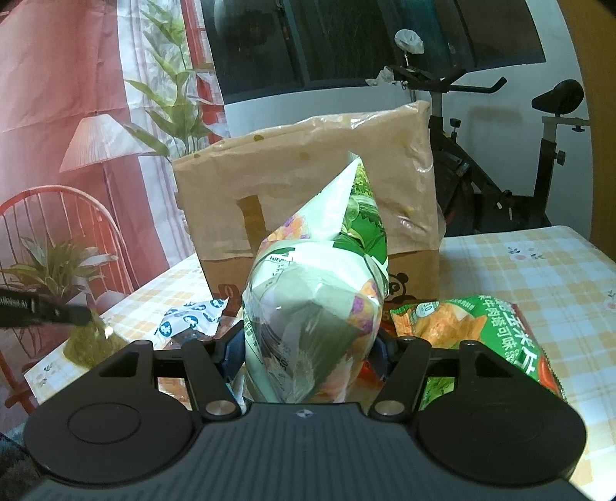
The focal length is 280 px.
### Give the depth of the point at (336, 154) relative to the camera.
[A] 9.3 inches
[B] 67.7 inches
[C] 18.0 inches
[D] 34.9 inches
A

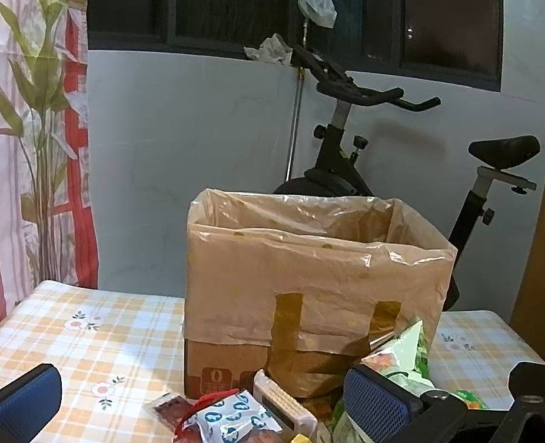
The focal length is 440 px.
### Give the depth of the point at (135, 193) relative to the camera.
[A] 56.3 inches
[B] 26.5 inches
A

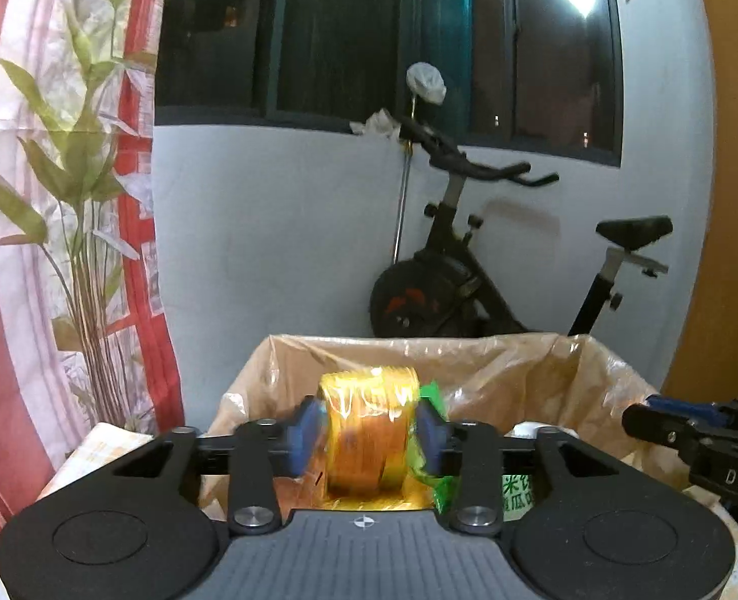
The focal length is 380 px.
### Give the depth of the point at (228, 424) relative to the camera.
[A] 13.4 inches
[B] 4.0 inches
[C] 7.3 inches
C

